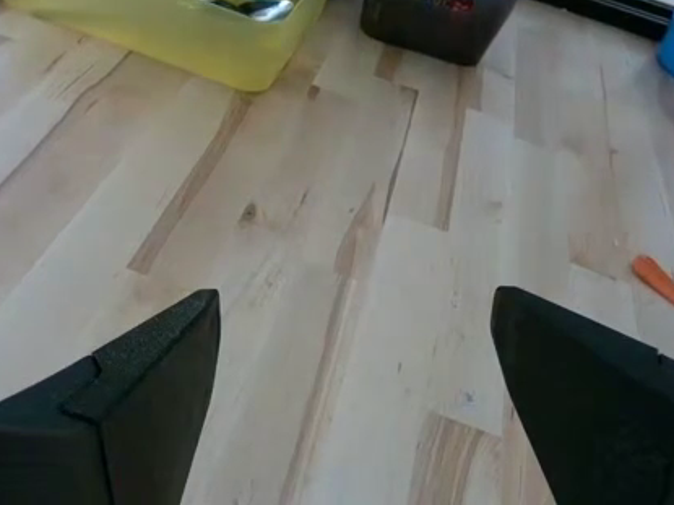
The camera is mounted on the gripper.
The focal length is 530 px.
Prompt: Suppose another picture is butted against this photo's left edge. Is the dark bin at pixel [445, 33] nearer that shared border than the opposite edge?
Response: No

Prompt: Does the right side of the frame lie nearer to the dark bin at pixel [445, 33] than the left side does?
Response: Yes

